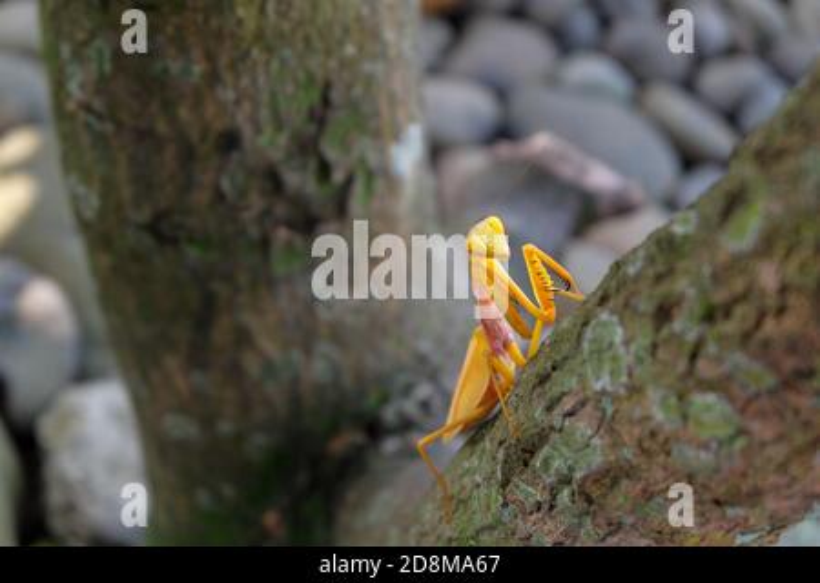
[request] Jaw opening for the yellow praying mantis? In millimeters, please.
[reply] 15 millimetres
[request] Which is bigger in real life, the rounded stone at (600, 133) or the yellow praying mantis?
[reply] the rounded stone
[request] How far is the rounded stone at (600, 133) from me, looking through this camera? In millimeters, please.
[reply] 728 millimetres
[request] Now find how far the rounded stone at (600, 133) is from the yellow praying mantis at (496, 334). In millimeters, please.
[reply] 409 millimetres
